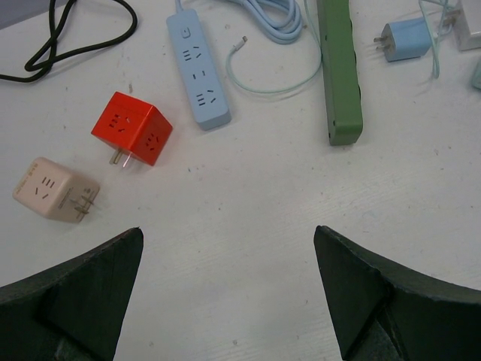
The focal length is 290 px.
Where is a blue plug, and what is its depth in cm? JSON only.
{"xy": [404, 39], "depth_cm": 33.8}
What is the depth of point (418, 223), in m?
0.310
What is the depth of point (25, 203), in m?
0.320
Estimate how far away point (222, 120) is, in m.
0.359
